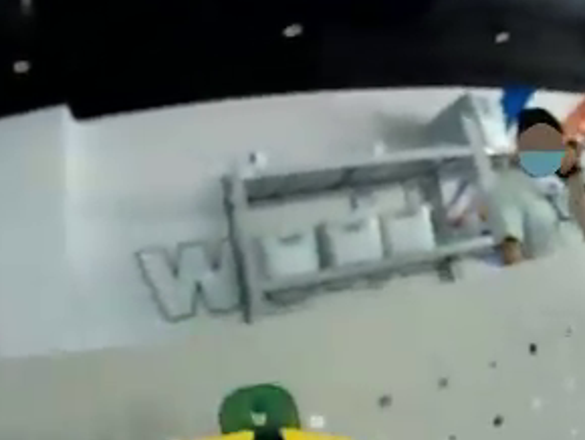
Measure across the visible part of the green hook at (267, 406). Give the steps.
Real size ≈ 2.3 cm
Endpoints: (219, 410), (296, 404)
Size in the image = √((296 − 219)² + (410 − 404)²) = 77 px
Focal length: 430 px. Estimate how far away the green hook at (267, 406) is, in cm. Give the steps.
Distance = focal length × real size / size in the image = 430 × 2.3 / 77 = 12.8 cm
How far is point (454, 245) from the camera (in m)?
2.209
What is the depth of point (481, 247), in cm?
226.6
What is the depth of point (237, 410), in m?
0.118
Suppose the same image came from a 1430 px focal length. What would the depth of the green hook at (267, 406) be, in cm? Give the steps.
Distance = focal length × real size / size in the image = 1430 × 2.3 / 77 = 42.7 cm
